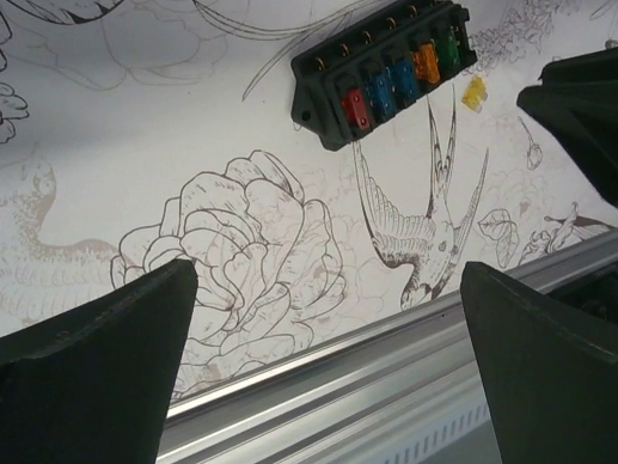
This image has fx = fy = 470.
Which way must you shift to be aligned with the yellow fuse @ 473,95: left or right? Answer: right
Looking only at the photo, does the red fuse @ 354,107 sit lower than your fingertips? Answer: No.
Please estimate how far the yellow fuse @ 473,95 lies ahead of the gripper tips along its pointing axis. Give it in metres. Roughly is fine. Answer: Roughly 0.18 metres ahead of the tips.
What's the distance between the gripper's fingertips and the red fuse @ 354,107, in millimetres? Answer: Estimated at 95 millimetres.
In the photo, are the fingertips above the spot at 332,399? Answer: Yes.
